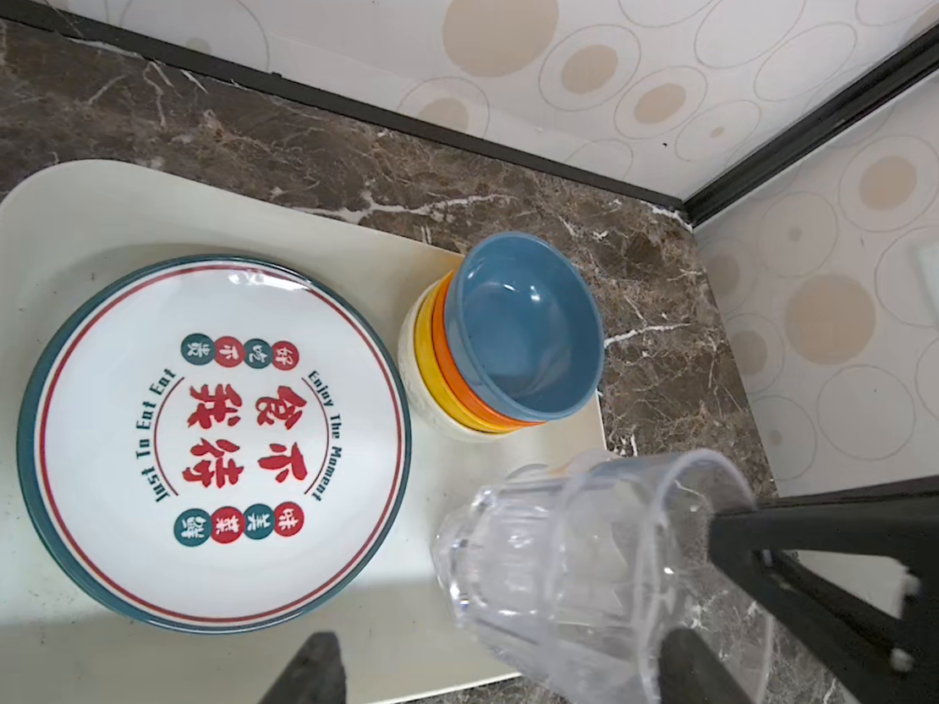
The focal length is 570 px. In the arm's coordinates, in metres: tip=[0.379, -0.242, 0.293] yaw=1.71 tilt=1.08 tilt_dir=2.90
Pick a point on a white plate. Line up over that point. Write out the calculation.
White plate: pixel (200, 438)
Spot straight below the gripper: (185, 673)
Offset right in the image ≈ -0.021 m, after correcting for the viewing angle (in raw pixels, the point is right of the landing spot)
Offset up in the image ≈ 0.108 m
Image right, in the arm's axes = (cos(yaw), sin(yaw)) = (cos(1.71), sin(1.71)) = (-0.139, 0.990)
Image up, in the arm's axes = (-sin(yaw), cos(yaw)) = (-0.990, -0.139)
Move = offset right * image right + offset up * image up = -0.021 * (-0.139, 0.990) + 0.108 * (-0.990, -0.139) = (-0.104, -0.036) m
New position = tip + move = (0.379, -0.242) + (-0.104, -0.036) = (0.275, -0.278) m
Length of the move = sqrt((-0.104)^2 + (-0.036)^2) = 0.110 m
Lined up to begin with (within 0.02 m)? 0.110 >= 0.02, so no
